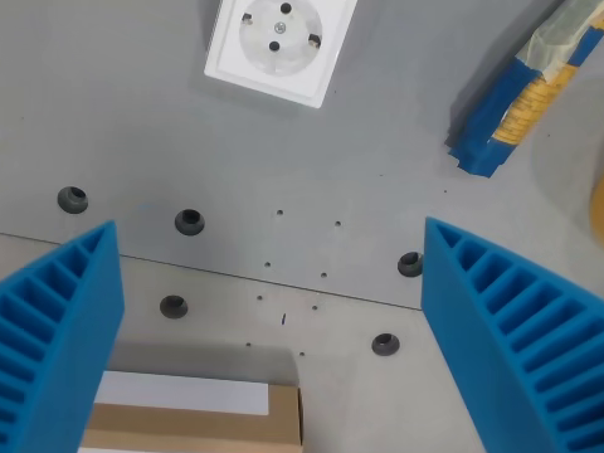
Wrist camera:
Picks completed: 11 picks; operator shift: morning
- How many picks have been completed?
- 11 picks
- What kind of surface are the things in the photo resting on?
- They are on a flat grey surface with some small holes and a thin seam across it.
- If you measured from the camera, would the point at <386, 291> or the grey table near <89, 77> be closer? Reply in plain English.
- That's the grey table near <89, 77>.
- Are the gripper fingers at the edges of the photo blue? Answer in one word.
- Yes
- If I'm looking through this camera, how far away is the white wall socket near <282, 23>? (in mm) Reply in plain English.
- 381 mm.
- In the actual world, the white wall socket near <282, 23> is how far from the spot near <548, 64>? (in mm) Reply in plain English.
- Looks like 135 mm.
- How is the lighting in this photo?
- The scene is evenly lit, with soft shadows around some of the objects.
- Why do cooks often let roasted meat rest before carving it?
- Resting helps the meat hold on to more of its juices when it is cut.
